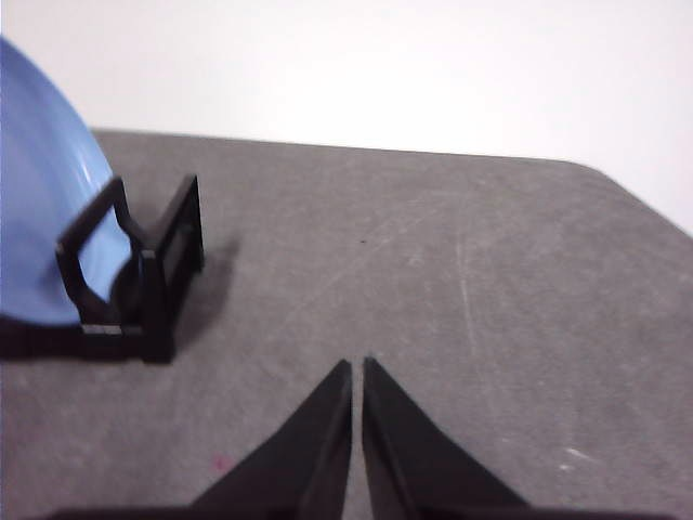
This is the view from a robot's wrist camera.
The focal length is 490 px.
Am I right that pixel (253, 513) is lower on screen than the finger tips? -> Yes
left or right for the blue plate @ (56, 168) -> Left
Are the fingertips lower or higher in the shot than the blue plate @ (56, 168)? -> Lower
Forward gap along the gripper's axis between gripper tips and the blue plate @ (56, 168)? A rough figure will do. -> 26 centimeters
